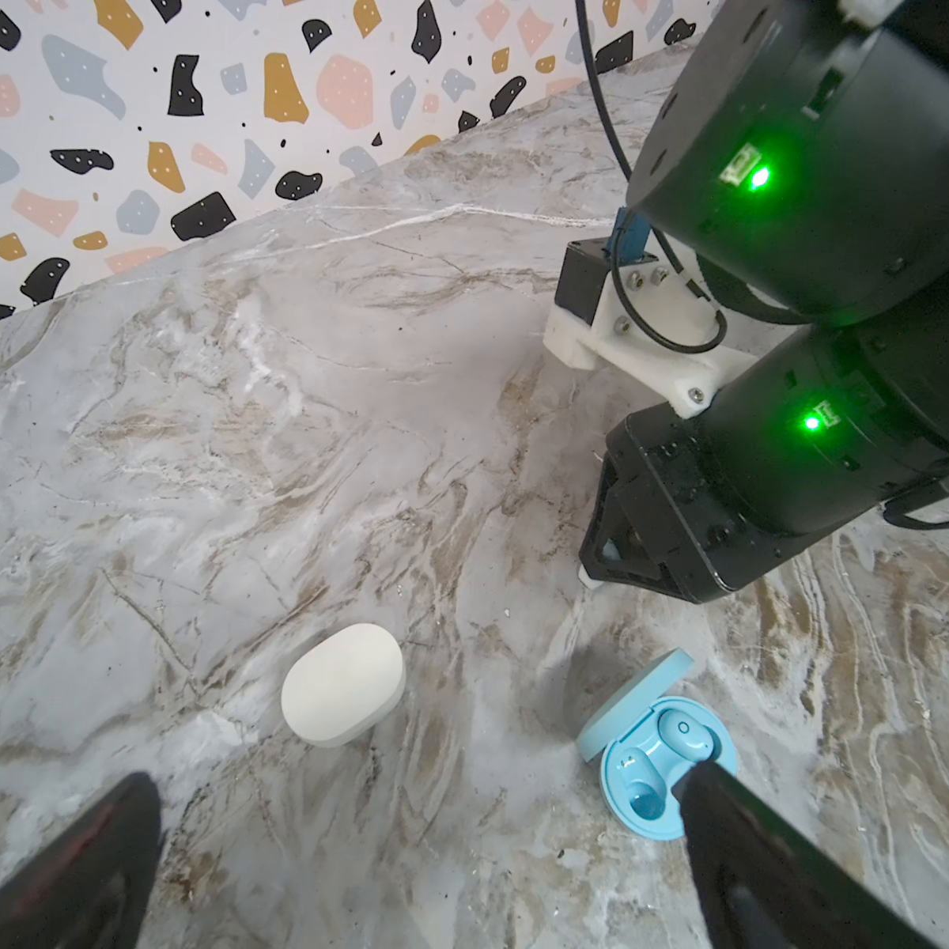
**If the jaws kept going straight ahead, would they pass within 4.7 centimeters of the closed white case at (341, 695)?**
nope

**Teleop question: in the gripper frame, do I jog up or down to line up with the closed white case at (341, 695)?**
down

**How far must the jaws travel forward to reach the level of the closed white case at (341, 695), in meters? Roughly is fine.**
0.11 meters

